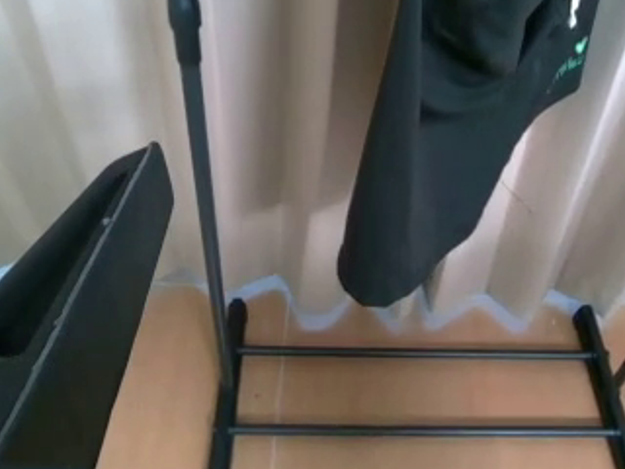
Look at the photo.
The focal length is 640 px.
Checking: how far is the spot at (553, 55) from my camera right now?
It's 71.1 cm away.

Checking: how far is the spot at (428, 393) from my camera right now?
It's 129.5 cm away.

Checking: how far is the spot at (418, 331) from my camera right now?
It's 139.8 cm away.

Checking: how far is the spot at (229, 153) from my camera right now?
It's 110.3 cm away.

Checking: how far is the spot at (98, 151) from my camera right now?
It's 109.9 cm away.

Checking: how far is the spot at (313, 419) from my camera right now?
It's 126.2 cm away.

